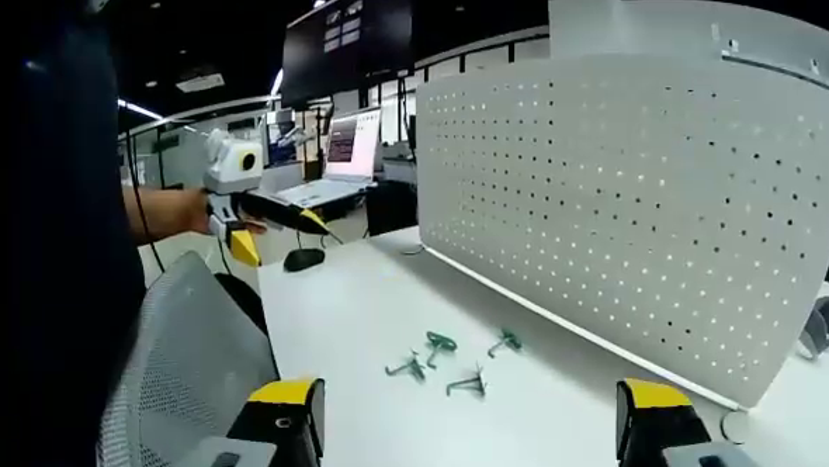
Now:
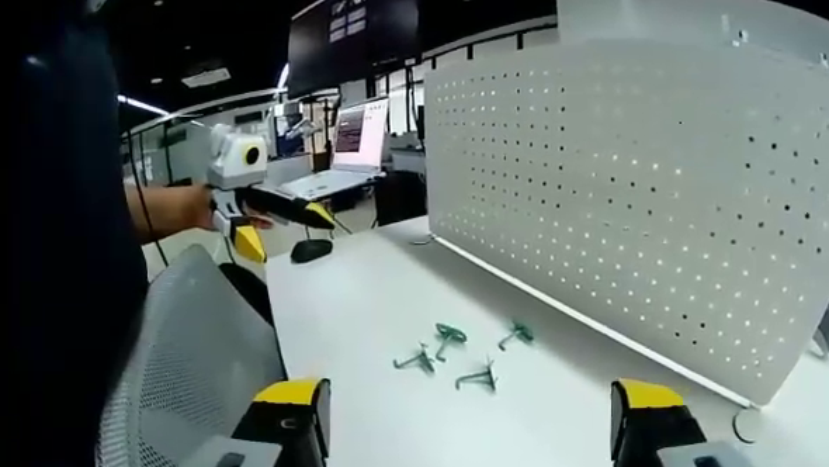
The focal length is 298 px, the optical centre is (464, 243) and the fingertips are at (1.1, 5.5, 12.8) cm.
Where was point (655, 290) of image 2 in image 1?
[640, 298]
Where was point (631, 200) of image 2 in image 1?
[617, 211]
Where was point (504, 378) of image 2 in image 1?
[494, 384]
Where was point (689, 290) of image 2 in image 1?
[674, 297]
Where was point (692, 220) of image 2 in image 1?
[676, 229]
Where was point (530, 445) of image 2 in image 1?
[519, 449]
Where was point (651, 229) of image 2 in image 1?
[636, 239]
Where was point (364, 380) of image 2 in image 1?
[357, 387]
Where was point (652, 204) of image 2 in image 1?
[637, 215]
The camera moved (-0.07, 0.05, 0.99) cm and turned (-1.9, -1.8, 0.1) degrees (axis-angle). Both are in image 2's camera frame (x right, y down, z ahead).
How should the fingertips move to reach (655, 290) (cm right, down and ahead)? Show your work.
In image 1: (640, 298)
Lens distortion: too large to triangulate
Estimated depth ≈ 29.4 cm
Right of the camera ≈ 22.3 cm
Down from the camera ≈ 5.5 cm
From the fingertips = (right, down, depth) − fingertips = (22.3, 5.5, 29.4) − (1.1, 5.5, 12.8) = (21.2, 0.0, 16.6) cm
If I closed now, would that point be between the fingertips? no
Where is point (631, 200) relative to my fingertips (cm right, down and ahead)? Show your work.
In image 1: (617, 211)
Lens distortion: too large to triangulate
Estimated depth ≈ 29.6 cm
Right of the camera ≈ 18.8 cm
Down from the camera ≈ -4.8 cm
From the fingertips = (right, down, depth) − fingertips = (18.8, -4.8, 29.6) − (1.1, 5.5, 12.8) = (17.7, -10.3, 16.8) cm
If I closed now, would that point be between the fingertips? no
